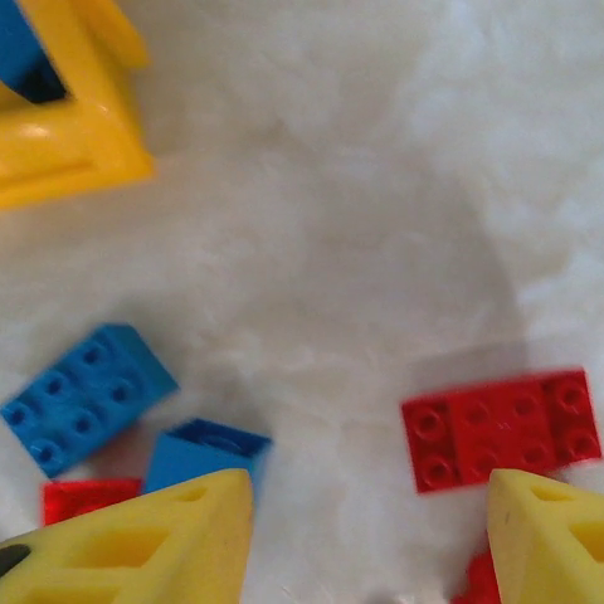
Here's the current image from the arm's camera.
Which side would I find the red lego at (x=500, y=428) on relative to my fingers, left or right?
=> right
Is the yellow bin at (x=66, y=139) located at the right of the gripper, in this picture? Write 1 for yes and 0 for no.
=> 0
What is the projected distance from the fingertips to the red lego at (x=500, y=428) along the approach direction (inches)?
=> 2.3
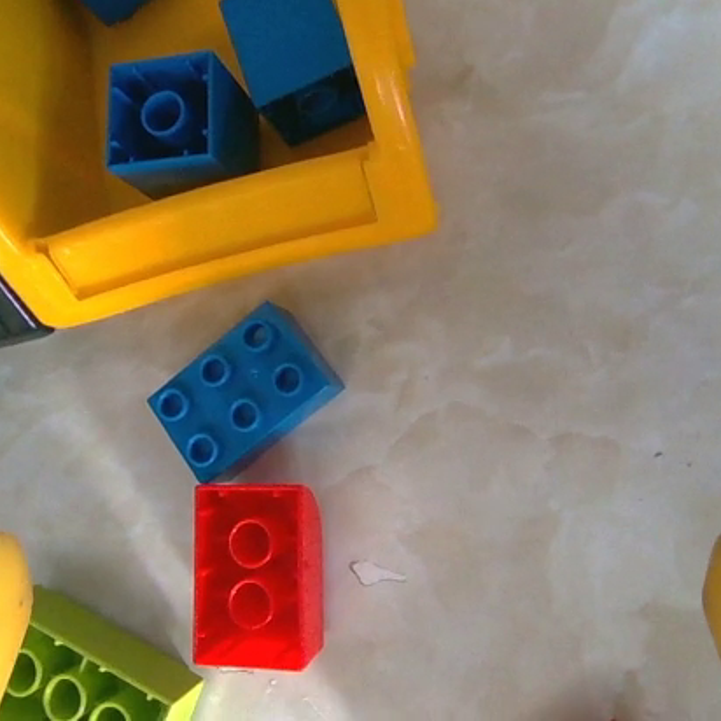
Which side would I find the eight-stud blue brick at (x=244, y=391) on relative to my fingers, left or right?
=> left
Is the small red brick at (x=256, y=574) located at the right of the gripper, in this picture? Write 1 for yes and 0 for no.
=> 0
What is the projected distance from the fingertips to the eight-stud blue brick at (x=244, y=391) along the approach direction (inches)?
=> 3.9
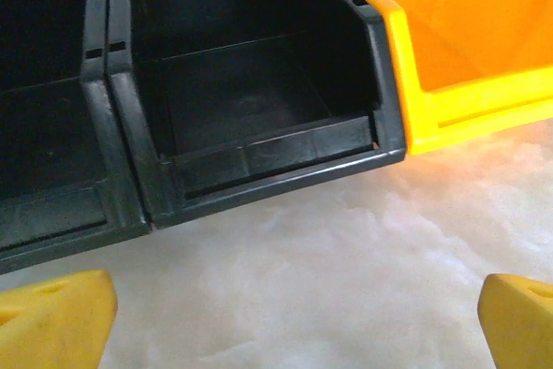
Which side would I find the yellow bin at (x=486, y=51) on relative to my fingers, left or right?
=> right
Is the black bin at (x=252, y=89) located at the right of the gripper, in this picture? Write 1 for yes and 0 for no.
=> 0
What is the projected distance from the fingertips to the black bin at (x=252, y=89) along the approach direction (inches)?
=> 7.1
